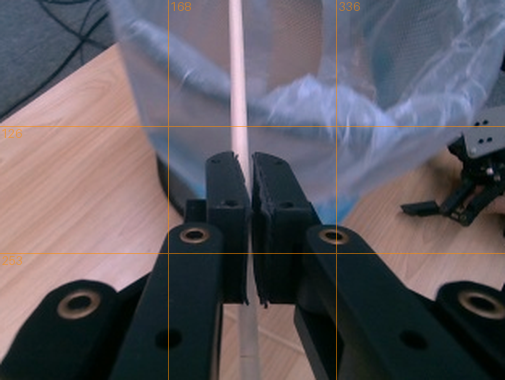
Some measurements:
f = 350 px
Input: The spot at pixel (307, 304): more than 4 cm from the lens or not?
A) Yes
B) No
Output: A
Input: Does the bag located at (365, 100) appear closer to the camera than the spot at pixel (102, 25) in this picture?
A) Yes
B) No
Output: A
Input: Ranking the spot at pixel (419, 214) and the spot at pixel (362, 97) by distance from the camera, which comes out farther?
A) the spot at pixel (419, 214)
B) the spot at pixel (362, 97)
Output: A
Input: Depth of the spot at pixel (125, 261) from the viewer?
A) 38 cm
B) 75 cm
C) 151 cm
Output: A
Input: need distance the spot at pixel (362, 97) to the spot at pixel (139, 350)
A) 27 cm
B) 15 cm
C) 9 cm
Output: B
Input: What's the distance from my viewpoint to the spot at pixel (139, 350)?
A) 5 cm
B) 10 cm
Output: A
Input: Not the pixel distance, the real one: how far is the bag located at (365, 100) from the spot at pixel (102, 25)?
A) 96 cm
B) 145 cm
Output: B
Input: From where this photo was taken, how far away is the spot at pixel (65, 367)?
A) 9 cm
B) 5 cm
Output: B
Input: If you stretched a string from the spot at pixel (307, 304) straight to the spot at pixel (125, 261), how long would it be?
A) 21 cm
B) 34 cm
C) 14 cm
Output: B
